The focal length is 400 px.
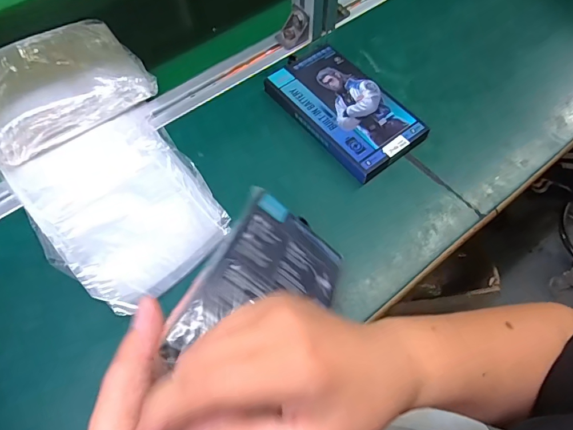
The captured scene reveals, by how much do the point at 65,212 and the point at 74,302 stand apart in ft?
0.30

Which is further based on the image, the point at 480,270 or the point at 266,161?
the point at 480,270

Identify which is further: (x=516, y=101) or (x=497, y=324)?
(x=516, y=101)

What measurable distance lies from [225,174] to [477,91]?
0.31m

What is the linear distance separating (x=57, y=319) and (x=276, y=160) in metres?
0.25

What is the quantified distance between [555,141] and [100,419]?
491 millimetres

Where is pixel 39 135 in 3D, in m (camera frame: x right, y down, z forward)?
(-0.244, -0.077, 0.409)

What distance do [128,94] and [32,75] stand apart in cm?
9.4

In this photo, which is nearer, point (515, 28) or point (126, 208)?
point (126, 208)

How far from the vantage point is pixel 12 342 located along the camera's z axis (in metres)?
0.34

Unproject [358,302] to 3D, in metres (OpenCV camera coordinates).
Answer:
(0.064, 0.078, 0.349)

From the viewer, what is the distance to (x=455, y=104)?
0.47 m

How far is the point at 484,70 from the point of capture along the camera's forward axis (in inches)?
19.17

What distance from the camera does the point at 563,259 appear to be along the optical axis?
1.15 meters

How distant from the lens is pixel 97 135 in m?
0.44

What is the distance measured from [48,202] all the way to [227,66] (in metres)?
0.25

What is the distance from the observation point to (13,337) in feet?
1.11

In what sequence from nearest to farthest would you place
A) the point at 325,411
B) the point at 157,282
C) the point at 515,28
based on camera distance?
the point at 325,411 → the point at 157,282 → the point at 515,28

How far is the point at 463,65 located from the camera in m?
0.49

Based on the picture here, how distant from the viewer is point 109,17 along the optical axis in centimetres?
80.1

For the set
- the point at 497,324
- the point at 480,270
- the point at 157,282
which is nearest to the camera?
the point at 497,324

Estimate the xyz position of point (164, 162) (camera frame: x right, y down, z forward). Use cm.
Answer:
(-12.4, -5.3, 41.7)

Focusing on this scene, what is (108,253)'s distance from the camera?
36.6 cm
